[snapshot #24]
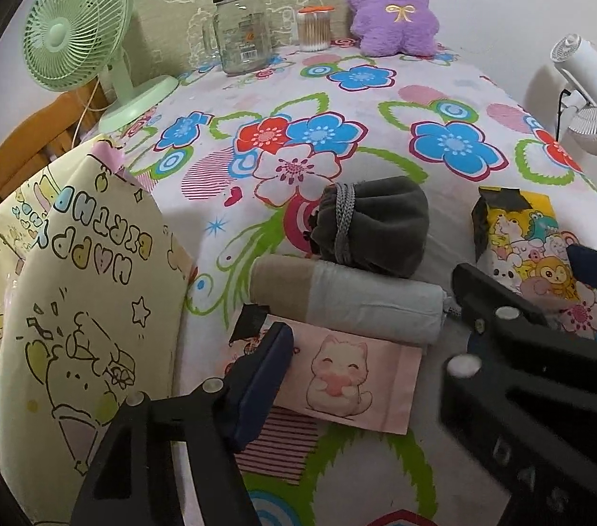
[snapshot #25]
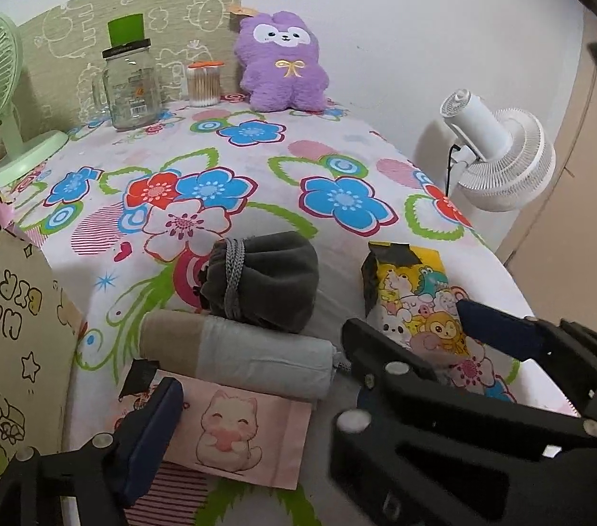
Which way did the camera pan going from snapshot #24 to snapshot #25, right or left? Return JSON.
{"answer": "right"}
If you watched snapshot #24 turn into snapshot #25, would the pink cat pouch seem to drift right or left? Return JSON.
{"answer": "left"}
